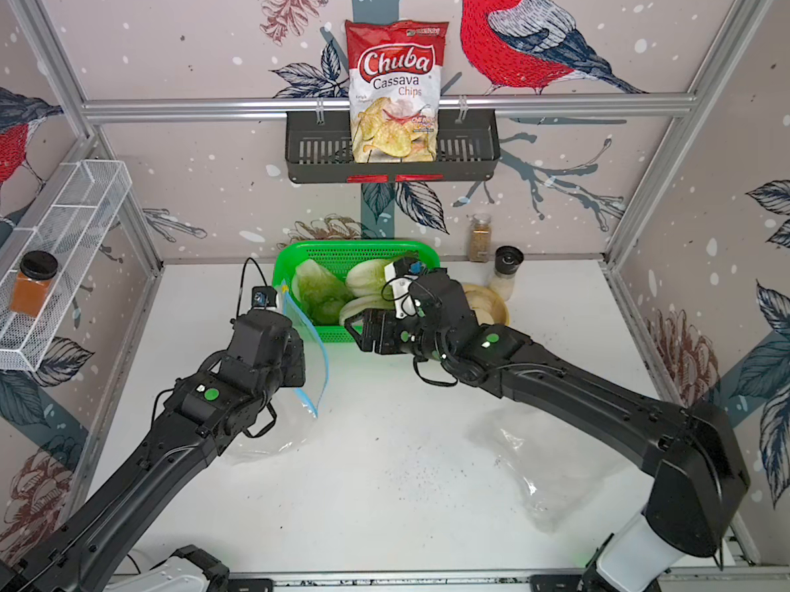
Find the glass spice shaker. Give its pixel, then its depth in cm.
(480, 227), 120.4 cm
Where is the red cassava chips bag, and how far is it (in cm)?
(395, 65), 86.4 cm
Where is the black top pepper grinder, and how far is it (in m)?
(508, 258), 1.077 m
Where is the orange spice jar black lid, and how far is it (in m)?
(38, 268), 0.673 m
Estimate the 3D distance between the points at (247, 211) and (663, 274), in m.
0.992
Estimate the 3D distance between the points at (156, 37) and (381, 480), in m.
0.911
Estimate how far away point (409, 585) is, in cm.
77.8
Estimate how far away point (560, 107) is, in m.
0.941
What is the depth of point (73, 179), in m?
0.883
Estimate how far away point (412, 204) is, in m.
1.186
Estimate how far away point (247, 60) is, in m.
0.916
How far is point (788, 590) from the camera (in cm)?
76.9
